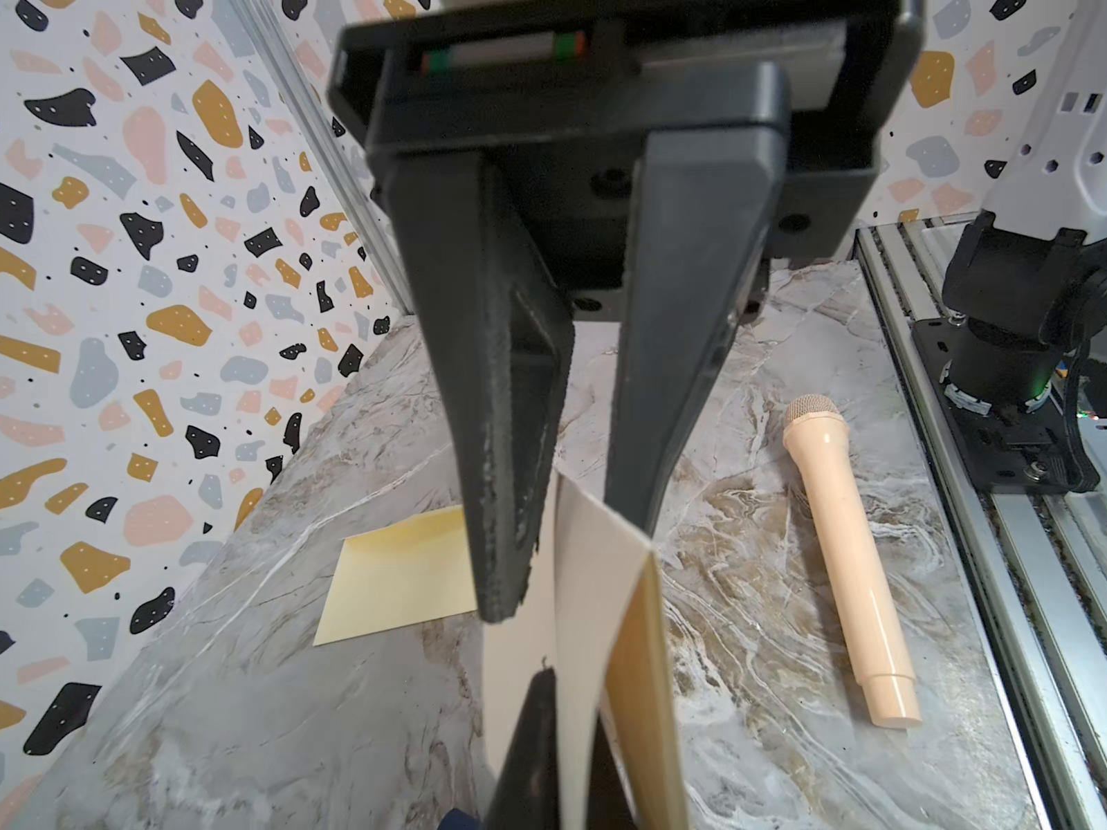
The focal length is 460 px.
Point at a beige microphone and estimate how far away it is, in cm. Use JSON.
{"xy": [816, 439], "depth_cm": 37.1}
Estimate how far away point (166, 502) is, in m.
0.516
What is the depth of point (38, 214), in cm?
42.3
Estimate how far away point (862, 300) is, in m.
0.529
